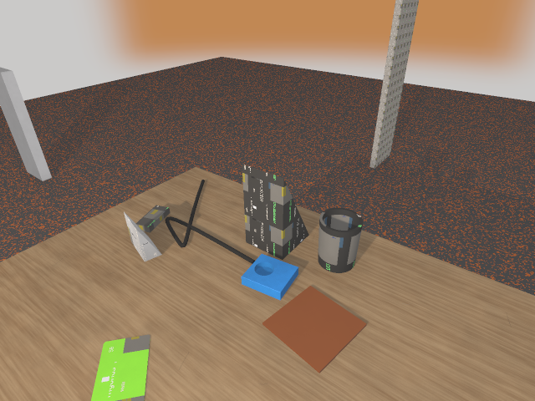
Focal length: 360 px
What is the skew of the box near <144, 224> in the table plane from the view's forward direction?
19°
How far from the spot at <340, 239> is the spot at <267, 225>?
113 mm
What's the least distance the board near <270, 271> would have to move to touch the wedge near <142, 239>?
146 mm
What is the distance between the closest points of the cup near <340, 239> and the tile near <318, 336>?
44 mm
